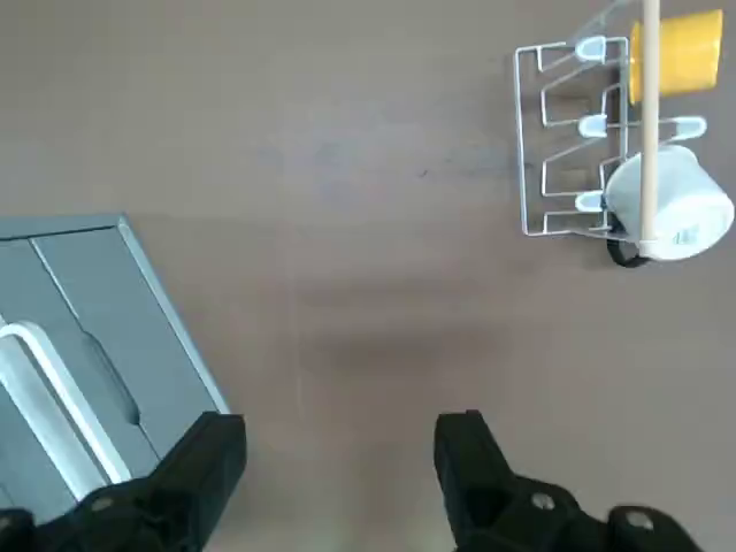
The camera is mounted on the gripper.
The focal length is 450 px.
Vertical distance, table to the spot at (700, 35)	161mm
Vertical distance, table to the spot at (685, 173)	125mm
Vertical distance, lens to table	582mm
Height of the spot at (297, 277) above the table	0mm
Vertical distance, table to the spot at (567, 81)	0mm
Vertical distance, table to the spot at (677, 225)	151mm
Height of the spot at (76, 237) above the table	95mm
